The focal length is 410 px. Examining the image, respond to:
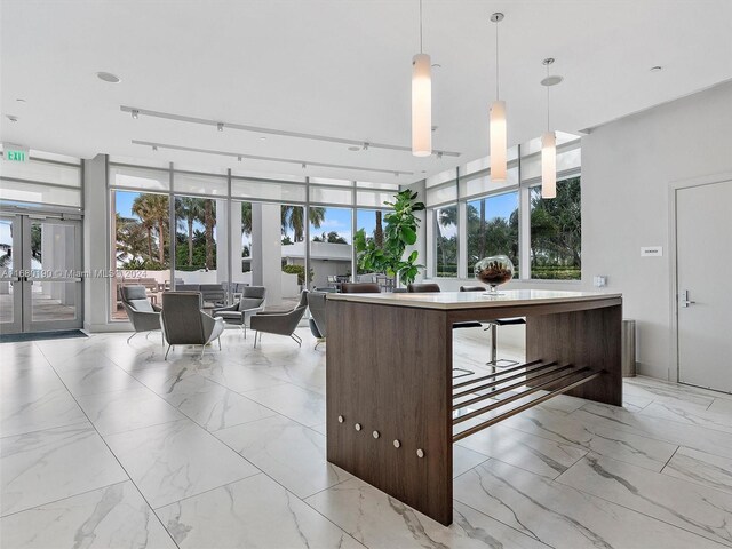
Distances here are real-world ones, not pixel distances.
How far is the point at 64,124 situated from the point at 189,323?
10.1ft

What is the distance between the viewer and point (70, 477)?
2.22 metres

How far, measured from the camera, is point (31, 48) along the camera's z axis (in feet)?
11.5

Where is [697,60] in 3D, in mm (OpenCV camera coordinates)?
(2776, -1798, 3416)

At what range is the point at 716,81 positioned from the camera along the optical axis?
3.74m

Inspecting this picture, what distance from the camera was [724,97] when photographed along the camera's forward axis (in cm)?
390

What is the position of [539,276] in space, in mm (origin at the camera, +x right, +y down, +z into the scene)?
(2769, 27, 6512)

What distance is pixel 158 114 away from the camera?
4.84 m

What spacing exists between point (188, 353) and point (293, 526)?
444 cm

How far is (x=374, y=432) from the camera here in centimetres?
217

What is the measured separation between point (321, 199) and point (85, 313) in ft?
16.9

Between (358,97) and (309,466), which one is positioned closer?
(309,466)

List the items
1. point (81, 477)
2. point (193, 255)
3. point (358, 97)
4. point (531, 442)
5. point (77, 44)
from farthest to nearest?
point (193, 255) → point (358, 97) → point (77, 44) → point (531, 442) → point (81, 477)

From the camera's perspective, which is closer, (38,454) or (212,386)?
(38,454)

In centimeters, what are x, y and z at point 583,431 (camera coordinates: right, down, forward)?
(156, 113, 292)

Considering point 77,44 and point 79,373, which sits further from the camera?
point 79,373

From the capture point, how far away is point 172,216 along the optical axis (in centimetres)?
795

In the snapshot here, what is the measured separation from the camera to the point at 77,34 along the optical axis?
130 inches

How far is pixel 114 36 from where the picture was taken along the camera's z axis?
3.29m

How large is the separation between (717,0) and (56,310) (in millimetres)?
9761

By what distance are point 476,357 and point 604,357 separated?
6.68ft

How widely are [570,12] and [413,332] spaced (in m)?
2.62

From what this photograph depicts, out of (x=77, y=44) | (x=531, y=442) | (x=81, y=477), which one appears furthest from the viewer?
(x=77, y=44)
